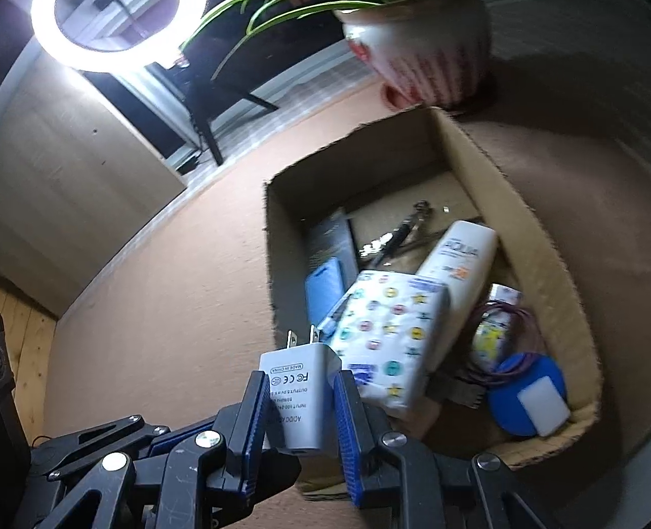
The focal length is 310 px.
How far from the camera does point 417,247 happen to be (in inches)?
7.71

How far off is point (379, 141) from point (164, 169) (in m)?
0.416

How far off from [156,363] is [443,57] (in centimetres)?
41.0

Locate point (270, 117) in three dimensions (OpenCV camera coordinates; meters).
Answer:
(-0.076, -0.219, 0.421)

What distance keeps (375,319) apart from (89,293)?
57.7 cm

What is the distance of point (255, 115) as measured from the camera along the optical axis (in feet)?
1.499

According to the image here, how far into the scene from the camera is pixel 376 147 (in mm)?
251

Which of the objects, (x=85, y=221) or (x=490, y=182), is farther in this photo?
(x=85, y=221)

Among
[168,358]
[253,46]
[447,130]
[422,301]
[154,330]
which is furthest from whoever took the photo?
[253,46]

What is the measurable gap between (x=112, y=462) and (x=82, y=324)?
545mm

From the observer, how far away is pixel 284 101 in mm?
434

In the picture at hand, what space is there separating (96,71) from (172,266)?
0.439 meters

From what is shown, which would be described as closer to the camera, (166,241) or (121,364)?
(121,364)

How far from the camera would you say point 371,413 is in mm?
86

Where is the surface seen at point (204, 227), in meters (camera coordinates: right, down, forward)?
(-0.139, -0.045, 0.342)

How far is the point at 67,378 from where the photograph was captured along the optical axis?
15.05 inches

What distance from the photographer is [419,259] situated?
191mm

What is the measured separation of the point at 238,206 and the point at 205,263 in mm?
72

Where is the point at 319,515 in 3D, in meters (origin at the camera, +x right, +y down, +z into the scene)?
(-0.001, 0.142, 0.137)

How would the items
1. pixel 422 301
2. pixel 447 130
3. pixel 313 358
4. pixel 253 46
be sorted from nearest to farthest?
pixel 313 358 → pixel 422 301 → pixel 447 130 → pixel 253 46

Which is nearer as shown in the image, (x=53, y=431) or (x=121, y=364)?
(x=121, y=364)

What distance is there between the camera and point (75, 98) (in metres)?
0.354

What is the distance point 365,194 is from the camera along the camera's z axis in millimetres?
250
